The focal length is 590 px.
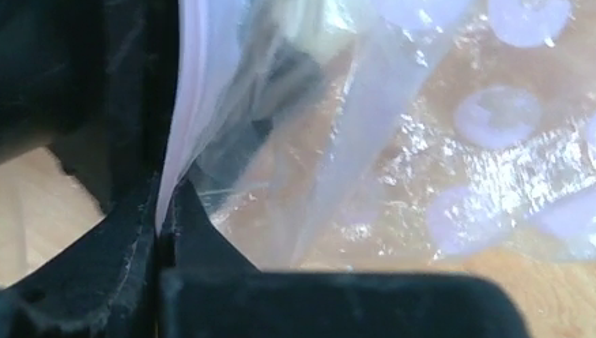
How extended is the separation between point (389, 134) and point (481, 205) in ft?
0.17

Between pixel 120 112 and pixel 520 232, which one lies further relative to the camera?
pixel 520 232

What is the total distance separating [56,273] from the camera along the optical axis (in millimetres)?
82

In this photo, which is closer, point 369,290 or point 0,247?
point 369,290

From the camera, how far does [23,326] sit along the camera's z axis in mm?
37

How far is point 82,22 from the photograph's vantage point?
0.12 meters

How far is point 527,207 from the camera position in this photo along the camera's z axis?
28.1cm

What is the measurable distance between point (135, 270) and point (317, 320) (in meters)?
0.06

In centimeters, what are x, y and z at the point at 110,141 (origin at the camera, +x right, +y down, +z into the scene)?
(-4.5, -0.6, 13.4)

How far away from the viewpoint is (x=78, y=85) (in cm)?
12.8

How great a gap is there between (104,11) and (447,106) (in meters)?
0.19

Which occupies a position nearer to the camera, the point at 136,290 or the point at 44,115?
the point at 136,290

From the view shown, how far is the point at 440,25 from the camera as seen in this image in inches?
10.02

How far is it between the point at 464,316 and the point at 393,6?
22.4cm

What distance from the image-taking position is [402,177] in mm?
272

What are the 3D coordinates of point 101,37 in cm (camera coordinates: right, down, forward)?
(-4.1, -2.7, 11.6)

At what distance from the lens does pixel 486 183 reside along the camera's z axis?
0.28 m

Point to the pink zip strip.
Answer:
[189, 64]
